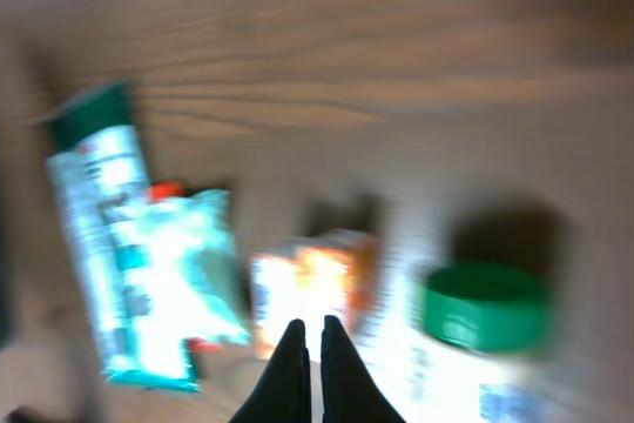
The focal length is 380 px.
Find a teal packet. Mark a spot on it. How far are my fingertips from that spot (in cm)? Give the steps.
Where the fingertips would meet: pixel (305, 349), depth ≈ 9.5 cm
Teal packet: pixel (96, 166), depth ≈ 35.0 cm
Ahead = object depth − fingertip depth = 35.0 − 9.5 = 25.5 cm
Right of the fingertips ≈ -19.4 cm
Down from the fingertips ≈ -7.5 cm
Distance = √(ahead² + right² + down²) = √(25.5² + (-19.4)² + (-7.5)²) = 32.9 cm
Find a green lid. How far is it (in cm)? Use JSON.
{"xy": [486, 299], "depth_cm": 17.2}
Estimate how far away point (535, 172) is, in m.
0.20
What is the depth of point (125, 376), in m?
0.39
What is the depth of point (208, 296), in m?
0.33
